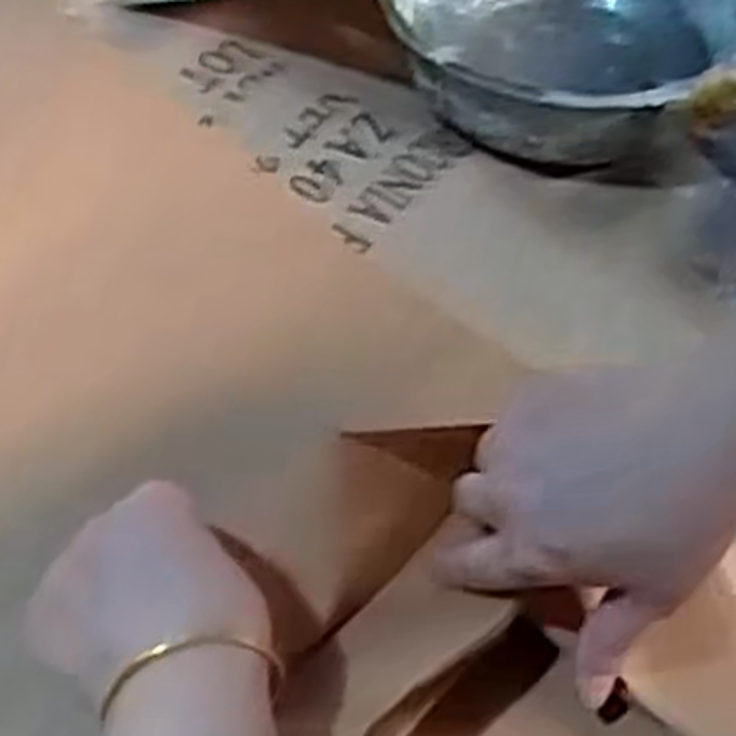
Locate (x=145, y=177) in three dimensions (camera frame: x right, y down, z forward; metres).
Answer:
(-0.119, -0.102, 0.708)

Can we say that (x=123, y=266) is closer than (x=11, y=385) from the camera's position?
No

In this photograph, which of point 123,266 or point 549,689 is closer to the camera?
point 549,689

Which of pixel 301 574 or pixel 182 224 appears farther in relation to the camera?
pixel 182 224

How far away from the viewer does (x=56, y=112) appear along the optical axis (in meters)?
0.736

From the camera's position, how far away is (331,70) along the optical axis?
0.786 m

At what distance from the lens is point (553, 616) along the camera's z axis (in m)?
0.510

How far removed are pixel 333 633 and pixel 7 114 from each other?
14.15 inches

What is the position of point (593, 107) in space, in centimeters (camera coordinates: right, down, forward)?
(11.1, -12.9, 66.9)

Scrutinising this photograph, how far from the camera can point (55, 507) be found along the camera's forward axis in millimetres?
571

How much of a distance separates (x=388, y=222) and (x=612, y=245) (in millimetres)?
119

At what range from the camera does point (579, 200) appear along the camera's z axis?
732 millimetres

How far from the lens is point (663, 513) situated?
0.448 m

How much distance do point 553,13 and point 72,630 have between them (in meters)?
0.523

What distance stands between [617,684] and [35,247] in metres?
0.354

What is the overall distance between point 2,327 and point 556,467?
0.976 ft

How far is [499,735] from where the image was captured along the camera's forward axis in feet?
1.686

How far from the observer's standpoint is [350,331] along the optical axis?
2.144 ft

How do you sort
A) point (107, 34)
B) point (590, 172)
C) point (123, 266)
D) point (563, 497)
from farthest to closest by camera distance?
point (107, 34) → point (590, 172) → point (123, 266) → point (563, 497)

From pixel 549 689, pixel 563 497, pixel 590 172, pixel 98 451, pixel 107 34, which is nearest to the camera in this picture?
pixel 563 497

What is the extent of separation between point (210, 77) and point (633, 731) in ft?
1.482

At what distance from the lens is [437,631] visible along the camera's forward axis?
0.499 m

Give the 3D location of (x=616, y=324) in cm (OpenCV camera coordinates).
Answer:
(12.4, -2.2, 67.3)
